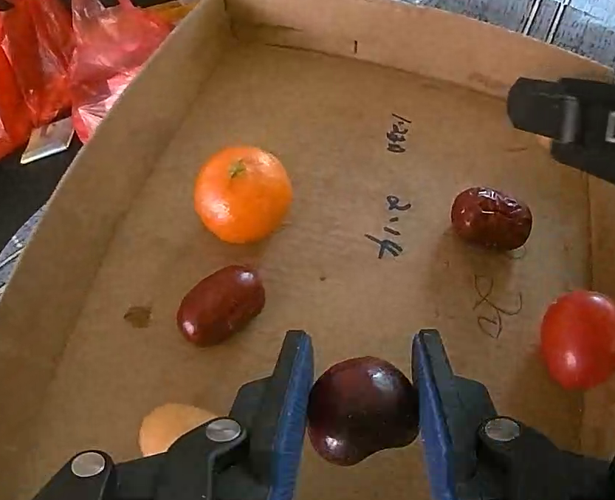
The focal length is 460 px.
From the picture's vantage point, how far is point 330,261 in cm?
16.4

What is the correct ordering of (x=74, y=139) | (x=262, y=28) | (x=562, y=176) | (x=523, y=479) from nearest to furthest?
(x=523, y=479), (x=562, y=176), (x=262, y=28), (x=74, y=139)

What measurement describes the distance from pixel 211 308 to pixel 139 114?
8.7cm

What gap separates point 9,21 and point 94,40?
0.24 metres

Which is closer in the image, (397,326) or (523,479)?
(523,479)

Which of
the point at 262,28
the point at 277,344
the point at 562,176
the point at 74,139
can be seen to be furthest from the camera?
the point at 74,139

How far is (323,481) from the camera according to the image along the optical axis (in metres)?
0.13

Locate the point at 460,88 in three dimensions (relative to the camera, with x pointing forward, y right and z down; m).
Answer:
(0.203, 0.073, -0.079)

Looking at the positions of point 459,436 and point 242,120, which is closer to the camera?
point 459,436

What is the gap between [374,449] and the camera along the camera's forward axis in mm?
106

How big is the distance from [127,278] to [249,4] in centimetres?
14.2

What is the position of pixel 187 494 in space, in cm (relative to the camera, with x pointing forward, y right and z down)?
(6.6, -2.1, 4.0)

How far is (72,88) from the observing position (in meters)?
0.60

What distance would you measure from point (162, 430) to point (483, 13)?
10.66 inches

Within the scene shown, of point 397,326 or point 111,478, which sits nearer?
point 111,478

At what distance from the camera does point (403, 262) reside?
0.16 meters

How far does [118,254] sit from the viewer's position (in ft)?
0.55

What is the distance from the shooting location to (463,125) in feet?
0.63

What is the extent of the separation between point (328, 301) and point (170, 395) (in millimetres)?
64

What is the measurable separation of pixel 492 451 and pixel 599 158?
5.4 centimetres

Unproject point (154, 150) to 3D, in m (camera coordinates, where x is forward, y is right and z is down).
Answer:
(0.184, -0.066, -0.041)

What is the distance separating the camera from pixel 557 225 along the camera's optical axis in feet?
0.56

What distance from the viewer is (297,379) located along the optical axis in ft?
0.33
